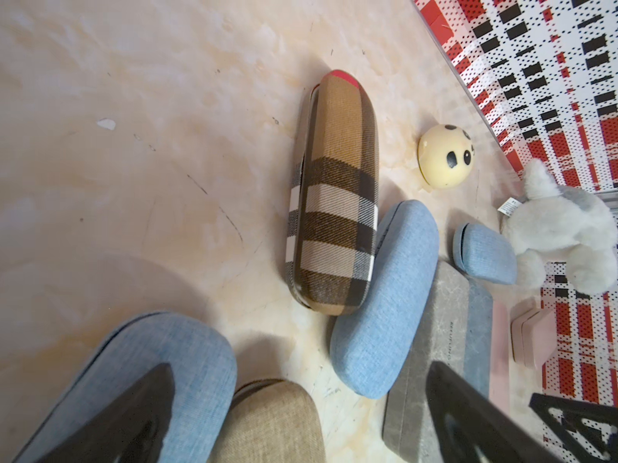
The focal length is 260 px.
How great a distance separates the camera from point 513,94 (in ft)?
1.59

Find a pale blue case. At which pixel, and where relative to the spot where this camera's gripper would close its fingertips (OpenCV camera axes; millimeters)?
(196, 372), offset (-43, 6, 12)

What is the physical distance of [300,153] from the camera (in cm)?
18.2

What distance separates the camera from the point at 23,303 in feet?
0.32

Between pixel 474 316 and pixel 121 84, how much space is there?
34.9cm

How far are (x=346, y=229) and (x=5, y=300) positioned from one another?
15.6cm

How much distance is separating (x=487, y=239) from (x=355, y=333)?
0.794 feet

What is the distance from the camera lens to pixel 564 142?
1.779ft

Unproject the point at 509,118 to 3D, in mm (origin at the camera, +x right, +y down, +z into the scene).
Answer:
(393, -209, 527)

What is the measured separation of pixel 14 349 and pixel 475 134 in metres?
0.54

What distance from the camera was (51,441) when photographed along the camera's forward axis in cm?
8.0

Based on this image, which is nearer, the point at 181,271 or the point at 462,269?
the point at 181,271

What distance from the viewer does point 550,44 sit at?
1.313ft

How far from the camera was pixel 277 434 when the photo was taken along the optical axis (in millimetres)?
127

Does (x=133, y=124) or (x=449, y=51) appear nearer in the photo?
(x=133, y=124)

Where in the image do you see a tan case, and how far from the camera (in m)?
[272,421], 0.127 m

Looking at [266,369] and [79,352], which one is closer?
[79,352]

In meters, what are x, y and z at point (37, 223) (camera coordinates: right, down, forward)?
(-0.113, -0.003, 0.103)

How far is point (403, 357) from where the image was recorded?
19.7 centimetres
